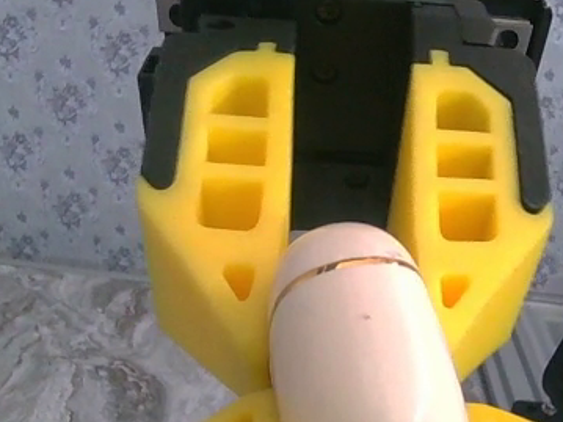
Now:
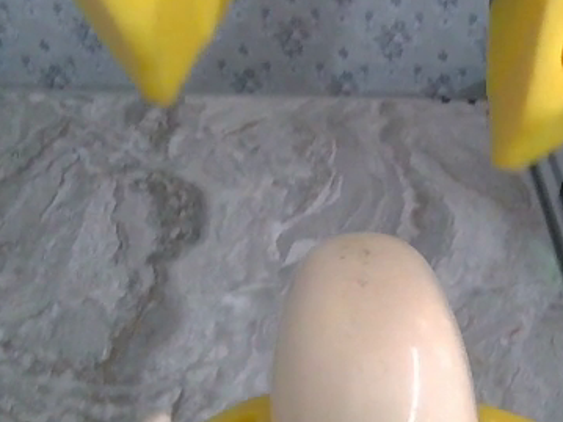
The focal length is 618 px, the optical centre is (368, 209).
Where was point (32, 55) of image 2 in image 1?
[7, 224]
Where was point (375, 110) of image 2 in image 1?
hidden
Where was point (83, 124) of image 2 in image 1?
[50, 302]
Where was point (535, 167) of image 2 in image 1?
[488, 384]
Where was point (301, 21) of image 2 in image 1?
hidden
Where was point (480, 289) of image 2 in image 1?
out of view
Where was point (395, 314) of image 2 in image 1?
moved
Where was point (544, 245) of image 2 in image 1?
out of view
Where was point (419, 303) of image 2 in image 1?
moved
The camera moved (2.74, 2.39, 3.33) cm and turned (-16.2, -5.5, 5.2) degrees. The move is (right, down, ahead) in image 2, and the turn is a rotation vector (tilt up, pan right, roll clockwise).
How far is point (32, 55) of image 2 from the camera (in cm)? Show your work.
In image 1: (7, 224)
Lens distortion: small
Corrected for the turn = (7, 224) rotated by (16.2, 5.5, -5.2) degrees = (70, 79)
Disparity in x = 70 - 32 = 38 px
Pixels from centre = 70 - 368 = -298 px
Depth = (focal length · move right - pixels from centre · move ahead) / disparity = (618 · 2.74 - (-298) · 3.33) / 38 = (1693.32 - (-992.34)) / 38 = 2685.66 / 38 = 70.7 cm
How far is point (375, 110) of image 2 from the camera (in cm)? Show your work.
In image 1: hidden, so can't triangulate
Depth ≈ 65.0 cm
